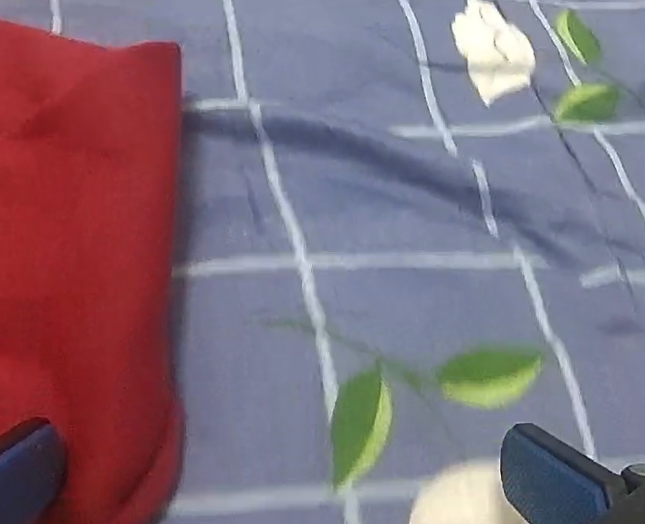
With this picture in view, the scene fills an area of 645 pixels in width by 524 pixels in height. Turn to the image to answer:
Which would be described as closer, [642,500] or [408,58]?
[642,500]

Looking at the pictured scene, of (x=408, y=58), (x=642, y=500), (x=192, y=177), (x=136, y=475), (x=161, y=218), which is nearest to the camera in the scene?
(x=642, y=500)

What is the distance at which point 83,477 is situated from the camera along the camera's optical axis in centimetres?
15.1

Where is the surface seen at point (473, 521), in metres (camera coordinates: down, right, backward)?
(0.068, 0.040, -0.167)

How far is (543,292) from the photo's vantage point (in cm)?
20.6

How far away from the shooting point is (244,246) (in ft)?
0.678

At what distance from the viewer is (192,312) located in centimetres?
19.4

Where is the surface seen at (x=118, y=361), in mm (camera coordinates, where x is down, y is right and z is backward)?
(26, -52, -169)

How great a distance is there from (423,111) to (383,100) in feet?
0.049

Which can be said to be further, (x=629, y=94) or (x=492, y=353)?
(x=629, y=94)

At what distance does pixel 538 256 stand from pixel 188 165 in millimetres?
118

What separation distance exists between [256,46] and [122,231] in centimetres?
9.7

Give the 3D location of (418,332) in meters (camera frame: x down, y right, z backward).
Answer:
(0.020, 0.028, -0.195)

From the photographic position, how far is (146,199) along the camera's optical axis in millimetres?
194

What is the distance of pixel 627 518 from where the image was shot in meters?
0.076

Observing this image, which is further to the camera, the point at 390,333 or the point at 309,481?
the point at 390,333

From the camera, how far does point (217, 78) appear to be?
9.35 inches

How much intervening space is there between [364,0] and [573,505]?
21.7cm

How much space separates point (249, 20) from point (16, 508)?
0.201 meters

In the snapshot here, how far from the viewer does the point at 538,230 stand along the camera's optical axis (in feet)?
0.716

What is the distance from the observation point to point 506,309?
0.202m

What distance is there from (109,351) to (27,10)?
0.538ft

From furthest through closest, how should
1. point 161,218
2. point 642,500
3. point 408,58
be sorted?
point 408,58 → point 161,218 → point 642,500
